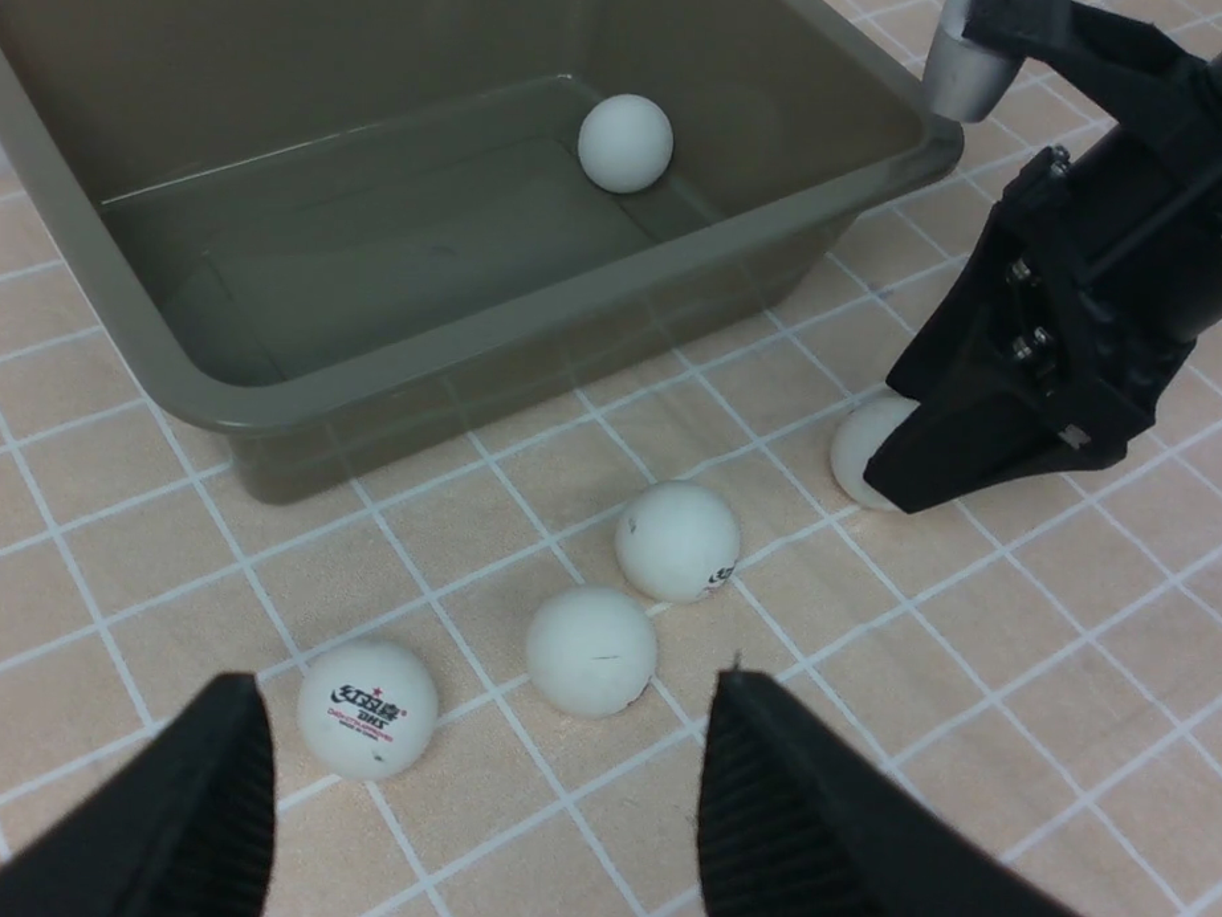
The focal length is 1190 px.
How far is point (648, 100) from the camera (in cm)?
54.7
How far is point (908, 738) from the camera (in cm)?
37.2
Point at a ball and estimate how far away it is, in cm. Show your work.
Pixel: (370, 692)
Edge pixels: (298, 710), (438, 710)
Size in the image = 438 - 298 = 140 px
Actual size: about 3.8 cm
Depth = focal length * actual size / size in the image = 1190 * 3.8 / 140 = 32.3 cm
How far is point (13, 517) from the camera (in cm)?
38.2
